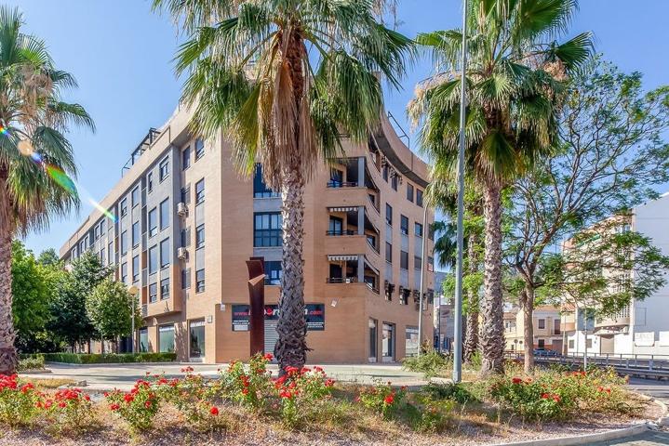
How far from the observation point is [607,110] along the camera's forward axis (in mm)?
14938

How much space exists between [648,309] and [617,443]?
1888 inches

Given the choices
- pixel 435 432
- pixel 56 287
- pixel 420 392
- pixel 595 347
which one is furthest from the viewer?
pixel 595 347

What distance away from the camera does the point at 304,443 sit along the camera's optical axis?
767 cm

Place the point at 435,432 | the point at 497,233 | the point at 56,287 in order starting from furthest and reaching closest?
the point at 56,287 > the point at 497,233 > the point at 435,432

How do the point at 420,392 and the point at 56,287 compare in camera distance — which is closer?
the point at 420,392

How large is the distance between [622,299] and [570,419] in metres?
7.48

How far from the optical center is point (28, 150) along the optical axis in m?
14.4

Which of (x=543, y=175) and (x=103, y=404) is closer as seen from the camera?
(x=103, y=404)

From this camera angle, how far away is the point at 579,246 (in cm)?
1597

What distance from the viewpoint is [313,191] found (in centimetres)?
3084

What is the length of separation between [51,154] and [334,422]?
11345 mm

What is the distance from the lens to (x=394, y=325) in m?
40.2

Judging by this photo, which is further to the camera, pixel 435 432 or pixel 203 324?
pixel 203 324

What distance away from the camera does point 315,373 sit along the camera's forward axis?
356 inches

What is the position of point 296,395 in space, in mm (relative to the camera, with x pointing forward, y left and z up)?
(8328, 596, -2695)

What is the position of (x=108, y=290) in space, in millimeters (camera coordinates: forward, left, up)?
(37594, 15936, -4755)

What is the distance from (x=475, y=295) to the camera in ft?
61.8

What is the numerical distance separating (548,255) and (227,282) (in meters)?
19.2

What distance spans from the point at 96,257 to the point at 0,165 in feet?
105

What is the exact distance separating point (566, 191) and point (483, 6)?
19.6ft

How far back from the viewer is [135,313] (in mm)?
39688

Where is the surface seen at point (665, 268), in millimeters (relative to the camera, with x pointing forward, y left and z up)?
(14969, -9296, -1266)
